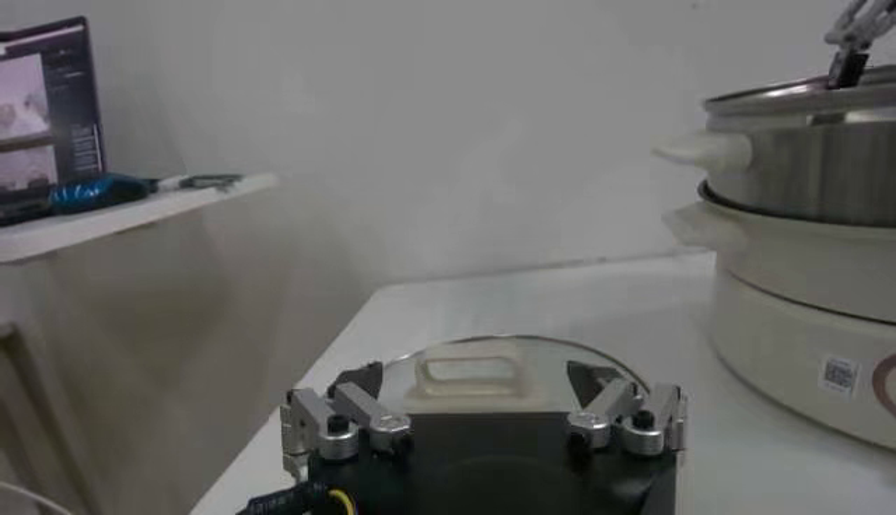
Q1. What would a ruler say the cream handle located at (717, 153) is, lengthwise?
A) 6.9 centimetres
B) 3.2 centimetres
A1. A

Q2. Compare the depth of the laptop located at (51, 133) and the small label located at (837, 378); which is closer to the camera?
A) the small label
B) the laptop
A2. A

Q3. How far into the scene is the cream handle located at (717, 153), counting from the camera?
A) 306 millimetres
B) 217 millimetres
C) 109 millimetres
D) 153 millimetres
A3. A

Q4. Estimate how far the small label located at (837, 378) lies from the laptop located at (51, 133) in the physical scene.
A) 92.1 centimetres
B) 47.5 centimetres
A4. A

